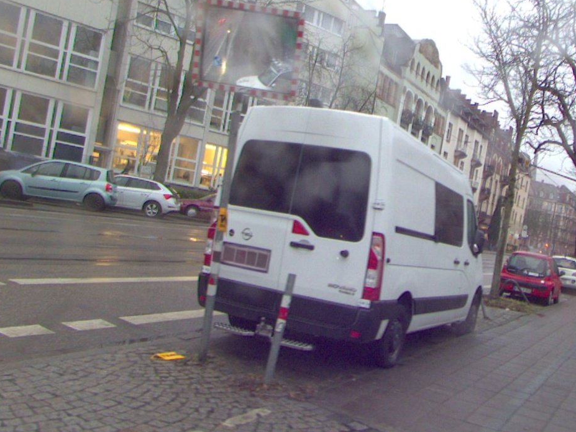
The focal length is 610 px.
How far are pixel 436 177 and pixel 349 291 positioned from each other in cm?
212

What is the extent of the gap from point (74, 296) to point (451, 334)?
548 centimetres

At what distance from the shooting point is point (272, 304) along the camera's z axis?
587 centimetres

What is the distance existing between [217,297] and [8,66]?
100 feet

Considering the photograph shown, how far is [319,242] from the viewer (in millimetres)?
5917

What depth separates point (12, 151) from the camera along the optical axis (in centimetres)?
3096

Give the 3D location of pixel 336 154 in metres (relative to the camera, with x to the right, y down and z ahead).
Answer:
(0.47, -0.55, 5.76)

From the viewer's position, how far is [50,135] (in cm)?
3166

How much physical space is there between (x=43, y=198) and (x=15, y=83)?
10836mm

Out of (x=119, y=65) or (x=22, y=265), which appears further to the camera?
(x=119, y=65)

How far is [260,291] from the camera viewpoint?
6140 millimetres

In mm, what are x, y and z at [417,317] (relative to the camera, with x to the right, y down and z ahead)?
(1476, 1115, 6813)

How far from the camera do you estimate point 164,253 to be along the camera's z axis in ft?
43.9

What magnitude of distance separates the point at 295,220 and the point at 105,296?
3151 mm

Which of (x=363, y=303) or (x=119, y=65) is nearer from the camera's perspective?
(x=363, y=303)

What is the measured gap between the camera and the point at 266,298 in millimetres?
5991

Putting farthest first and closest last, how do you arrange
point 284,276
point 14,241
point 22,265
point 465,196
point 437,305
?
point 14,241, point 22,265, point 465,196, point 437,305, point 284,276

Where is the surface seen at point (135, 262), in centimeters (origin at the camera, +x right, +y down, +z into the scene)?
(-267, 81, 1145)

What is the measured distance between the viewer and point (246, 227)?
6352mm

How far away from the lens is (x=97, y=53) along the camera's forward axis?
3253 cm

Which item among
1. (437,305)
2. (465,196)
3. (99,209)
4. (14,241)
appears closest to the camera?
(437,305)

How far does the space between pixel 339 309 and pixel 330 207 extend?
3.07 feet

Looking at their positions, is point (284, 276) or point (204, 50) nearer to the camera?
point (204, 50)
